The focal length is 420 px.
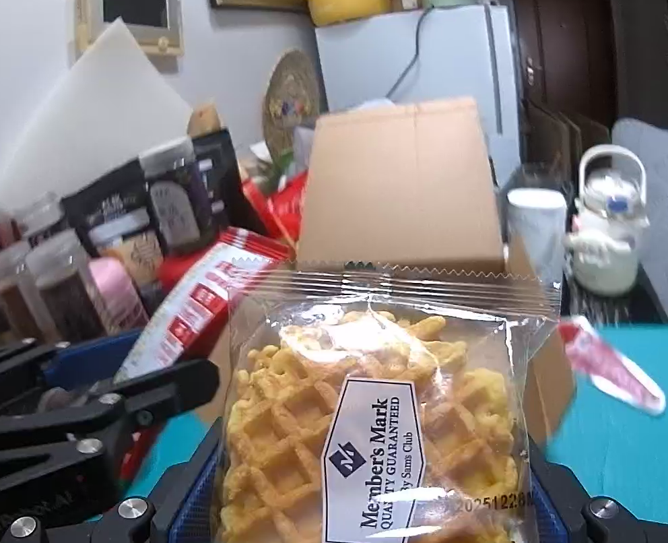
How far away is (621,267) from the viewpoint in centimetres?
43.3

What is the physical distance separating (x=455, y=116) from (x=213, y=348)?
46.5 centimetres

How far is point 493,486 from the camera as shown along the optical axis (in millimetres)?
80

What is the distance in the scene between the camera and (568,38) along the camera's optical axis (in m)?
2.791

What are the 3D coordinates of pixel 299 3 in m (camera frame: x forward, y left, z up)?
(0.985, 0.110, 0.753)

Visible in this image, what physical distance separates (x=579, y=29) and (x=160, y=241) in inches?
150.74

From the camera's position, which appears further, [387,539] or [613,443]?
[613,443]

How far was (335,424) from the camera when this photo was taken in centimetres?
9.1

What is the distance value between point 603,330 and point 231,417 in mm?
435

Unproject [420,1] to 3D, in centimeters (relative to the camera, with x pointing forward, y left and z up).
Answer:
(101.4, -23.2, 80.0)

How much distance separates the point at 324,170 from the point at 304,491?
1.548 feet

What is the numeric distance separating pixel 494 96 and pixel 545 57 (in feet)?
9.593

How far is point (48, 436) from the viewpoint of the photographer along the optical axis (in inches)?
3.61

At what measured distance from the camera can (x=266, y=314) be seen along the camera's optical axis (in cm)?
12.6

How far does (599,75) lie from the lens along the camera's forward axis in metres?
2.816

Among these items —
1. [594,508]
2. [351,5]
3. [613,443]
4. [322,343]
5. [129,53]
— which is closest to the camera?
[594,508]

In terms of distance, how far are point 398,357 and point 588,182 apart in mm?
491

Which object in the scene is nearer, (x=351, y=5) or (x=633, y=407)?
(x=633, y=407)

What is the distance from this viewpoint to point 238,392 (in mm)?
108

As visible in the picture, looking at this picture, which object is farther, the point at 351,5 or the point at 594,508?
the point at 351,5

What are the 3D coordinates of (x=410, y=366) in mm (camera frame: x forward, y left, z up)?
(99, -19, -23)

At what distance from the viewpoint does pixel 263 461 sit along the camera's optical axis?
0.291 ft

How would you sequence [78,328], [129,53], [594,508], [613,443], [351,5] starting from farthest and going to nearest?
[351,5] → [129,53] → [78,328] → [613,443] → [594,508]
